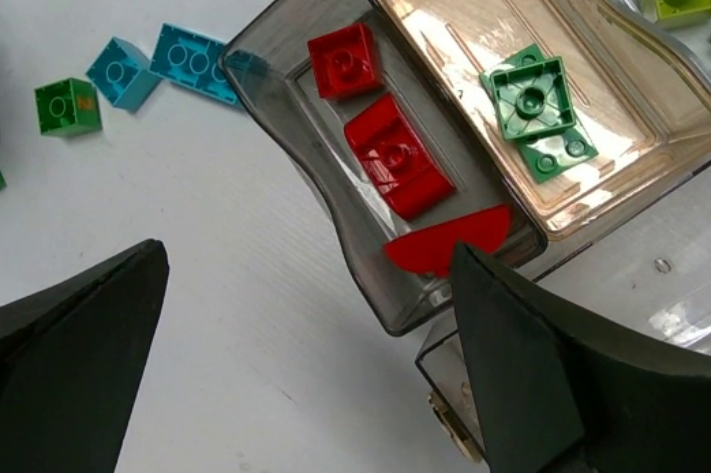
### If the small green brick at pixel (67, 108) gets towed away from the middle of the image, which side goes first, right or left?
left

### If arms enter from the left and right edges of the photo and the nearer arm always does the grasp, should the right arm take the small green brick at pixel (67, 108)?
no

